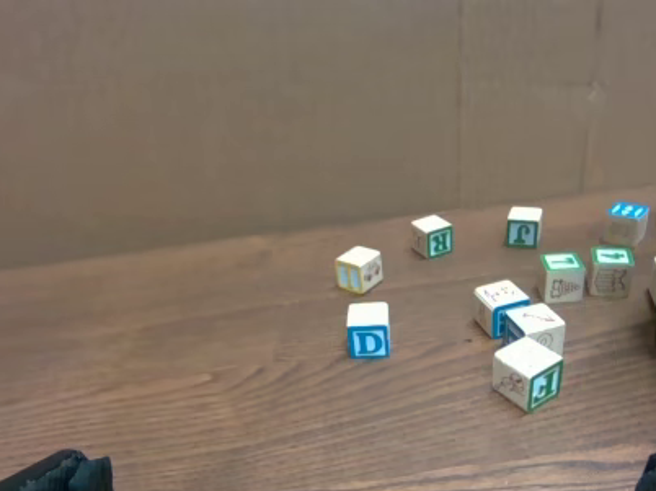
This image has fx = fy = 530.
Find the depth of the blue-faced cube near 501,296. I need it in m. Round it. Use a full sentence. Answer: From the lens, the blue-faced cube near 501,296 is about 0.39 metres away.
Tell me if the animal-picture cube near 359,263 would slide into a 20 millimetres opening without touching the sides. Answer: no
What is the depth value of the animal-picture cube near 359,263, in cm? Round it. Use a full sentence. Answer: The animal-picture cube near 359,263 is at a depth of 46 centimetres.
